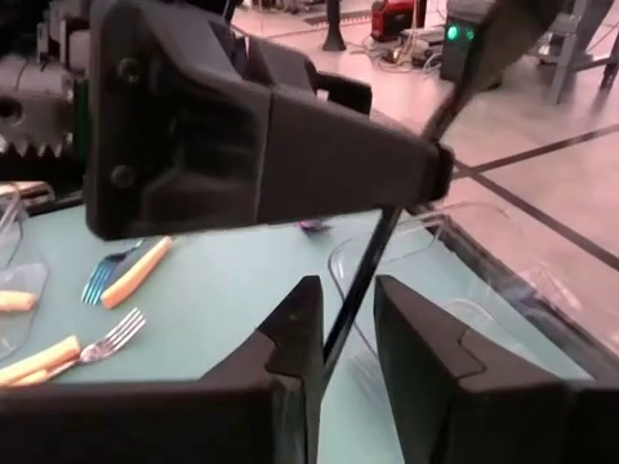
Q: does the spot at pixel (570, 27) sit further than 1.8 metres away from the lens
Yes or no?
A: Yes.
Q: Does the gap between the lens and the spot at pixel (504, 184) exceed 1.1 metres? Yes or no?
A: Yes.
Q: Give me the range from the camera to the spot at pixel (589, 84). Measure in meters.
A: Around 3.2 metres.
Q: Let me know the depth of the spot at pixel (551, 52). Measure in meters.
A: Around 3.3 metres.
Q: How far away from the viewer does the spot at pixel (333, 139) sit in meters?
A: Around 0.1 metres.
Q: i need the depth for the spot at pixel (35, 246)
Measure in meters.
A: Around 0.5 metres.
